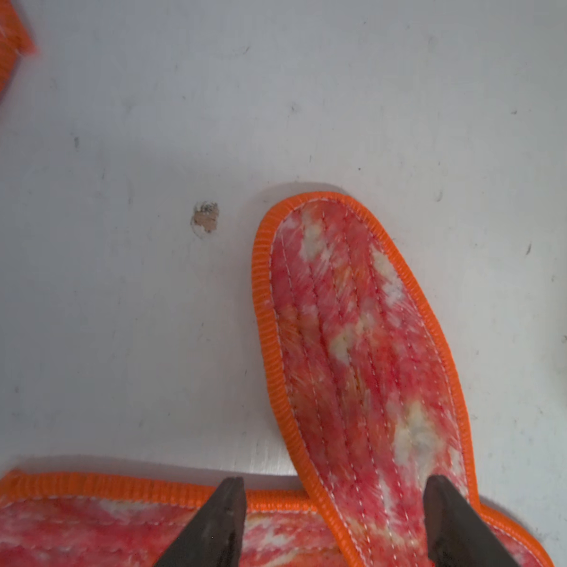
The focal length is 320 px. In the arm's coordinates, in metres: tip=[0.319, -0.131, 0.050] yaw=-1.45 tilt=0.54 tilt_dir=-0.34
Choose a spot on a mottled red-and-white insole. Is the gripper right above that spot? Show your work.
Mottled red-and-white insole: pixel (363, 381)
Going straight down, the gripper lands at: (295, 438)
Error right in the image: about 0.029 m
Error up in the image: about 0.019 m
Image right, in the arm's axes = (cos(yaw), sin(yaw)) = (cos(-1.45), sin(-1.45)) = (0.121, -0.993)
Image up, in the arm's axes = (-sin(yaw), cos(yaw)) = (0.993, 0.121)
Move = error right * image right + error up * image up = 0.029 * (0.121, -0.993) + 0.019 * (0.993, 0.121) = (0.022, -0.026) m
Goal = tip + move = (0.319, -0.131) + (0.022, -0.026) = (0.341, -0.157) m
Length of the move = sqrt(0.022^2 + (-0.026)^2) = 0.034 m
Lined up (within 0.02 m)? 0.034 >= 0.02, so no
